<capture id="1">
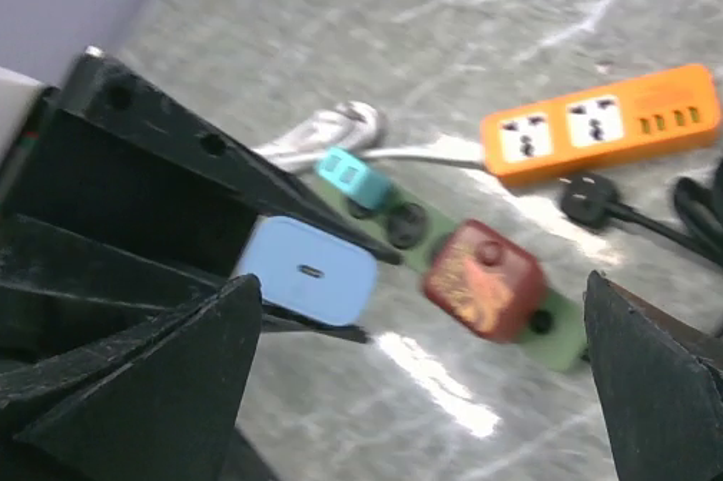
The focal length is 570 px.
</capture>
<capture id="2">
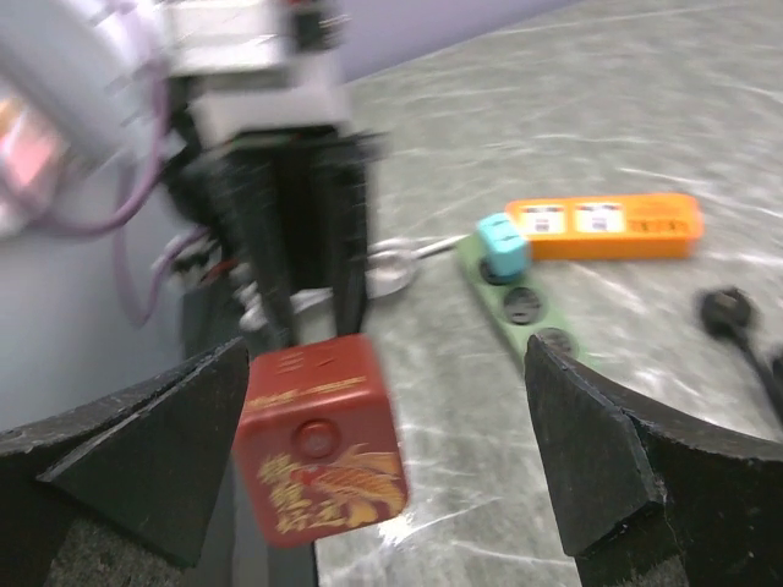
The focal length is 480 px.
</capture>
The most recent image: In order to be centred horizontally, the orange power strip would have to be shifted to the left.
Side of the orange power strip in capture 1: right.
